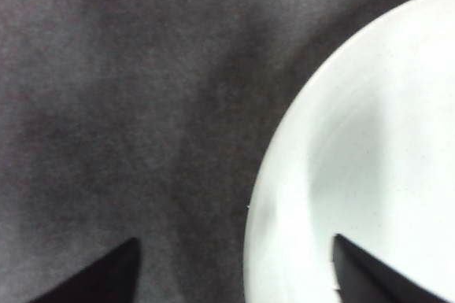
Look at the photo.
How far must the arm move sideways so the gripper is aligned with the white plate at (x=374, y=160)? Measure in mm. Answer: 58 mm to the right, roughly.
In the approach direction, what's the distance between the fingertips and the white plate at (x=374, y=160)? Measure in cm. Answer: About 3.9 cm.
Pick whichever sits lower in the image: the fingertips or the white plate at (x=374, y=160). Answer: In the image, the fingertips appear lower than the white plate at (x=374, y=160).
